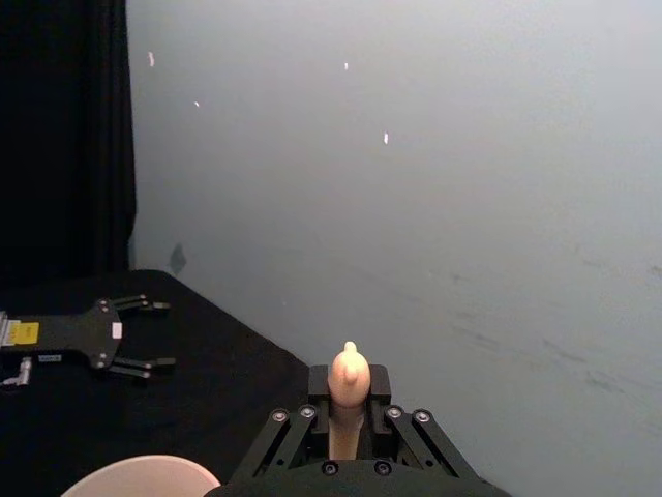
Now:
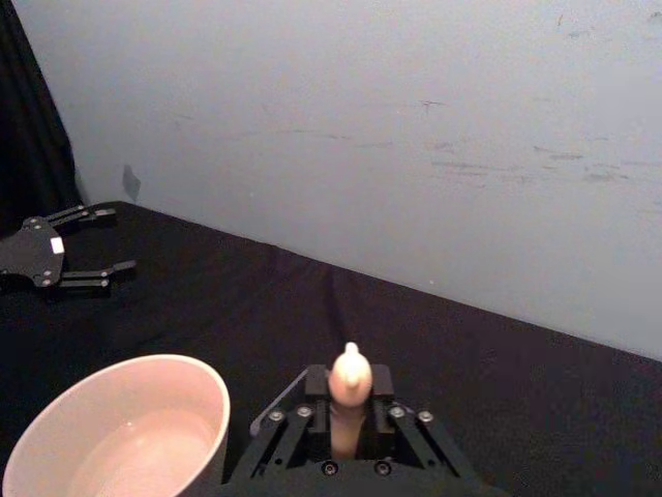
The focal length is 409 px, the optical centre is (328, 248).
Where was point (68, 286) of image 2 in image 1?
[116, 371]
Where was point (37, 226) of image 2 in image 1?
[105, 308]
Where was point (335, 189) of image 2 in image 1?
[362, 323]
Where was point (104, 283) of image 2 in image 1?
[146, 375]
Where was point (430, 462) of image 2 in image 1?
on the gripper
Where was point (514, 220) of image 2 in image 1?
[519, 398]
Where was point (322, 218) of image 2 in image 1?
[343, 344]
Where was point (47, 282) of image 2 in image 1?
[100, 364]
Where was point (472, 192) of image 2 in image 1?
[484, 362]
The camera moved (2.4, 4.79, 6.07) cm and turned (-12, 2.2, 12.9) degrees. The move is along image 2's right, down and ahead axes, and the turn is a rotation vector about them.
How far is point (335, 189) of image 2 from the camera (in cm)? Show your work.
Match in image 1: (362, 323)
Lens distortion: small
Corrected for the turn = (362, 323) rotated by (12, -2.2, -12.9) degrees = (352, 230)
Parallax in y = 230 - 189 = 41 px
Pixels from centre = 230 - 248 = -18 px
Depth = (focal length × move down - pixels from centre × move ahead) / parallax = (409 × 4.79 - (-18) × 6.07) / 41 = (1959.11 - (-109.26)) / 41 = 2068.37 / 41 = 50.4 cm
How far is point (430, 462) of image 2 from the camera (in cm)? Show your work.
Match in image 1: it moves with the camera, so can't triangulate
Depth ≈ 11.4 cm
